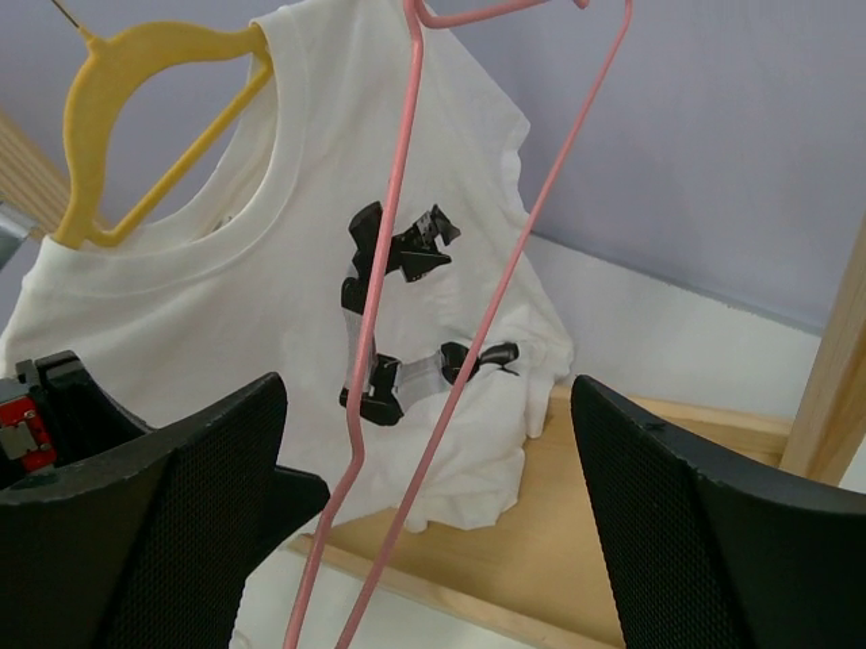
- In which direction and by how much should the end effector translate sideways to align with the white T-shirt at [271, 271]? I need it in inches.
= left: 4.4
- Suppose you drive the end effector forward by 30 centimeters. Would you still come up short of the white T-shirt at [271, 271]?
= No.
